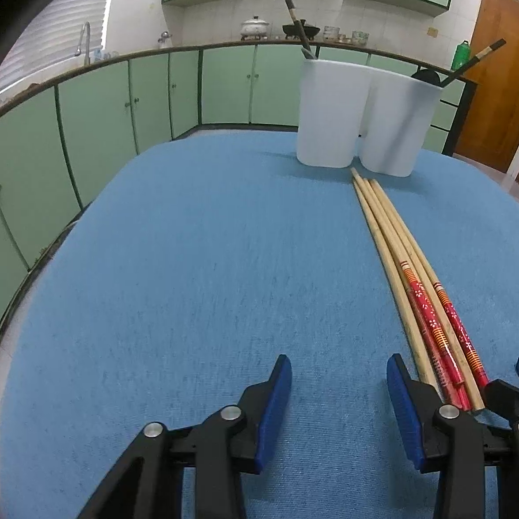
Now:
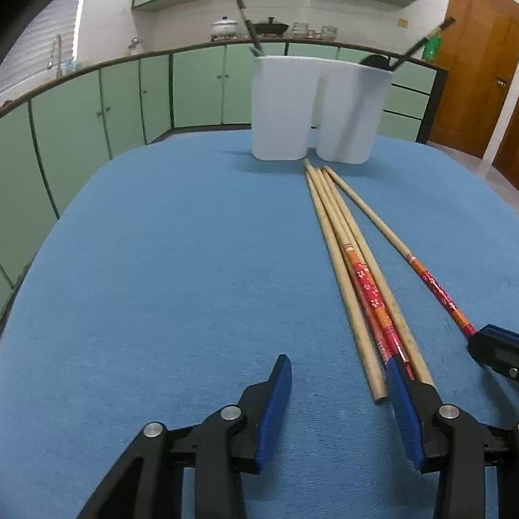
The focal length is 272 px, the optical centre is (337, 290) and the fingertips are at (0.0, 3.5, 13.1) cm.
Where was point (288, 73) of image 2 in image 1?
[339, 79]
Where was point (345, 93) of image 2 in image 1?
[394, 105]
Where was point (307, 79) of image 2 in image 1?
[357, 87]
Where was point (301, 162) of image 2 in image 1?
[347, 170]
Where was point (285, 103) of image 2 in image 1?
[336, 109]
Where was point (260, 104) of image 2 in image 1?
[310, 108]
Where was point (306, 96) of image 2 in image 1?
[356, 104]
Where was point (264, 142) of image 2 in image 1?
[311, 147]
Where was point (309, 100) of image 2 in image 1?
[358, 108]
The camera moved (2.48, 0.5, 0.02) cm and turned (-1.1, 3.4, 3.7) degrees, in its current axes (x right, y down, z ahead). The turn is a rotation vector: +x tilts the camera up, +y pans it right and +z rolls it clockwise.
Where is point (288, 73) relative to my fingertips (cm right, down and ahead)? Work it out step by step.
Same point in image 1: (339, 79)
Lens distortion: too large to triangulate
Estimated depth ≈ 19.3 cm
Right of the camera ≈ -4.7 cm
Down from the camera ≈ -20.5 cm
From the fingertips = (right, down, depth) - fingertips = (-4.7, -20.5, 19.3) - (0.0, 3.5, 13.1) = (-4.7, -24.0, 6.2) cm
Is that point where the fingertips would close? no
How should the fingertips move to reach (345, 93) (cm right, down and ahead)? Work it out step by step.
Same point in image 1: (394, 105)
Lens distortion: too large to triangulate
Estimated depth ≈ 22.4 cm
Right of the camera ≈ 0.8 cm
Down from the camera ≈ -20.2 cm
From the fingertips = (right, down, depth) - fingertips = (0.8, -20.2, 22.4) - (0.0, 3.5, 13.1) = (0.8, -23.7, 9.3) cm
Is that point where the fingertips would close? no
